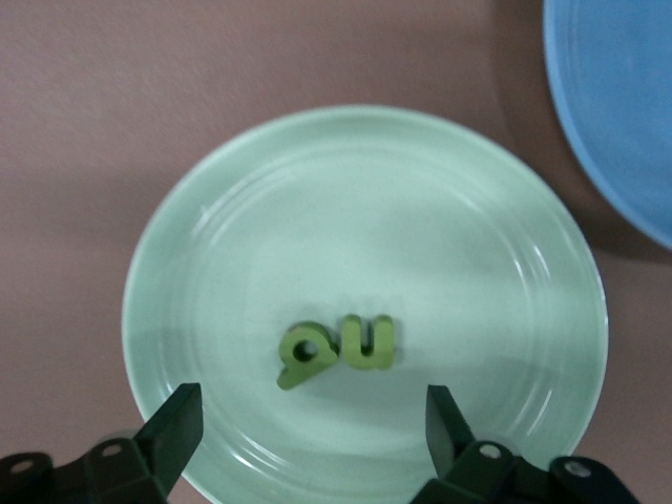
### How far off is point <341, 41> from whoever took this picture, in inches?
Approximately 6.6 inches.

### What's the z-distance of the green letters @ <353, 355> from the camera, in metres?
Around 0.181 metres.

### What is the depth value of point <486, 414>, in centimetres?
The depth is 18.9 centimetres.

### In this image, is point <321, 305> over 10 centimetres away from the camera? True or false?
True

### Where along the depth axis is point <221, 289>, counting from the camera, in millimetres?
It's roughly 186 millimetres from the lens.

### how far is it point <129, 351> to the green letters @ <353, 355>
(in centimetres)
I get 9.7 centimetres.

